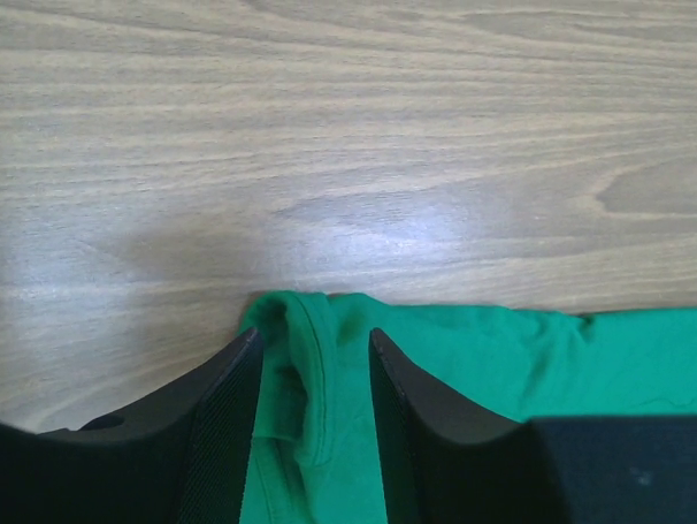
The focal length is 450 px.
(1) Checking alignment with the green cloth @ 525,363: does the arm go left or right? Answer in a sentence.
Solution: Horizontally, the green cloth @ 525,363 is offset from the gripper to the right.
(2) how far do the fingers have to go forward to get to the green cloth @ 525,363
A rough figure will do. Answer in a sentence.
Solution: Measured along the approach axis, the fingertips are short of the green cloth @ 525,363 by 4 cm.
